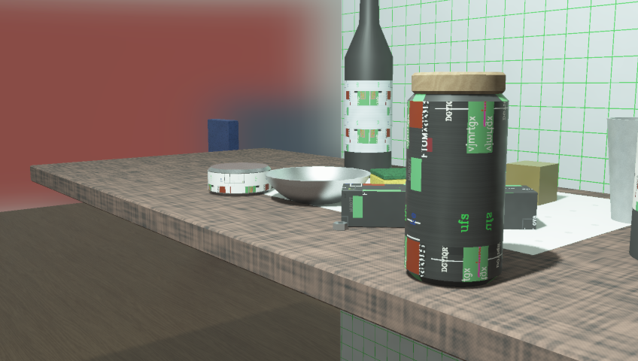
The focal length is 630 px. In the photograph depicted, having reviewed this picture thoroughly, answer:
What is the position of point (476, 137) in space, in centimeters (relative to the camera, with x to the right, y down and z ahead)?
(10.7, -2.9, 42.6)

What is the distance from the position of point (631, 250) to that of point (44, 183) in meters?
0.922

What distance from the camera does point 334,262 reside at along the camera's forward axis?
51.0 cm

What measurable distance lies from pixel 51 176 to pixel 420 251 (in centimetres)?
79.1

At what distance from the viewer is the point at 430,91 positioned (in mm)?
434

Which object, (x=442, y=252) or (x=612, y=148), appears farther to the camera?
(x=612, y=148)

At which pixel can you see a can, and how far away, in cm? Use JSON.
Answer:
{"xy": [238, 179], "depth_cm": 80.8}

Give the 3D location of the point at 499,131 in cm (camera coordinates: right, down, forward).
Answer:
(12.4, -3.4, 43.4)

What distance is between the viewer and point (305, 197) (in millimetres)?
740

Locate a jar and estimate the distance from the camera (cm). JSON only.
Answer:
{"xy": [456, 177], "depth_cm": 43.0}

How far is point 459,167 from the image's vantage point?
1.407 ft

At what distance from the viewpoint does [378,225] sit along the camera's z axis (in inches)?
24.97

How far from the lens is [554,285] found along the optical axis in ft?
1.480

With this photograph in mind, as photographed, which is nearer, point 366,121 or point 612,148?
point 612,148

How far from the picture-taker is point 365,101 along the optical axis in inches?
37.68

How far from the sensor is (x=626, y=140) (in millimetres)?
635

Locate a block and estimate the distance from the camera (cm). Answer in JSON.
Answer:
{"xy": [535, 178], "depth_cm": 74.7}

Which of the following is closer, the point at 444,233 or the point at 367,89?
the point at 444,233

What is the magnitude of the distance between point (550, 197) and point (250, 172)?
37.4cm

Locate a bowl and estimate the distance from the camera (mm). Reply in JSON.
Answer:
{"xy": [314, 188], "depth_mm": 725}

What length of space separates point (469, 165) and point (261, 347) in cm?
189.6
